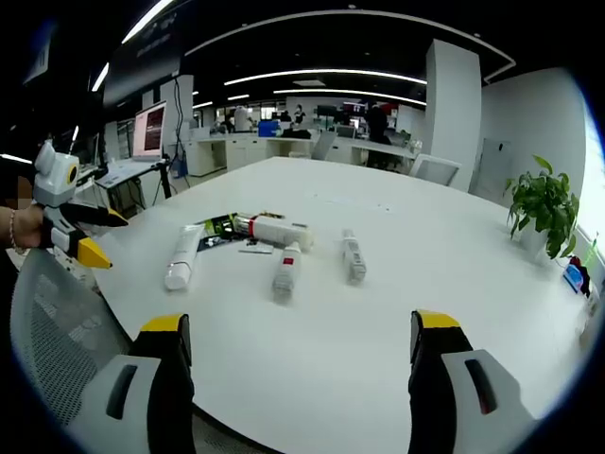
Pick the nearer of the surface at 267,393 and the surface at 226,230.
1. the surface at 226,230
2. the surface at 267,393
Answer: 2
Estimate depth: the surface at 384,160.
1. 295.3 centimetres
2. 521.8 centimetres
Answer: 1
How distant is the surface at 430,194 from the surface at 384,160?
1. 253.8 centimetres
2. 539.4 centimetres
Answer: 1
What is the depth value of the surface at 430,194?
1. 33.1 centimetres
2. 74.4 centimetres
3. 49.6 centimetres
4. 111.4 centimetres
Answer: 2
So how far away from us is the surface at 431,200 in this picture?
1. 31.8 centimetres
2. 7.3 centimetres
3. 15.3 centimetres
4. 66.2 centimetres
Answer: 4
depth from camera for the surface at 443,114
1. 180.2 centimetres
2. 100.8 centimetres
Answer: 1
